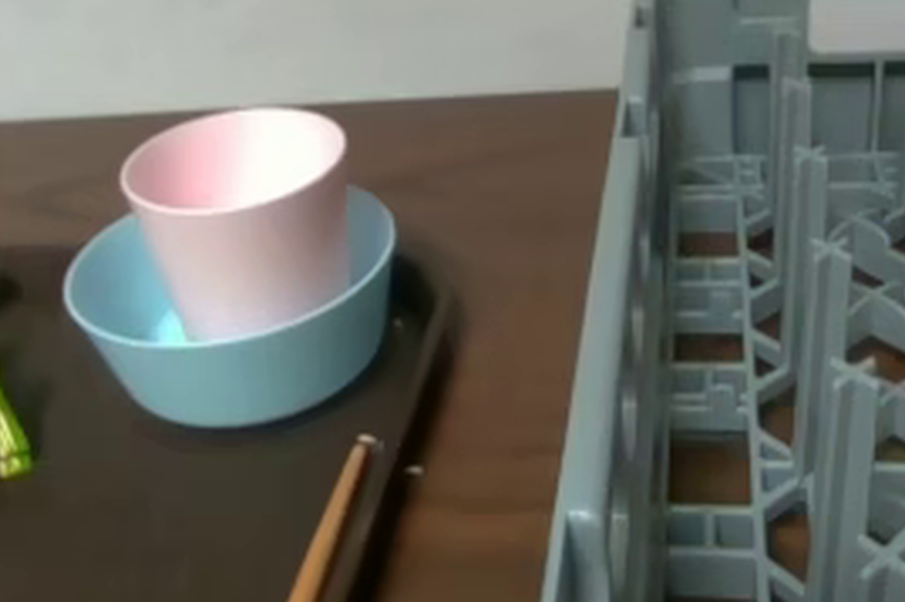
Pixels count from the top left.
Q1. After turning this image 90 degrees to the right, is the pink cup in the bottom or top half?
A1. top

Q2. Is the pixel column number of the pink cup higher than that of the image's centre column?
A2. no

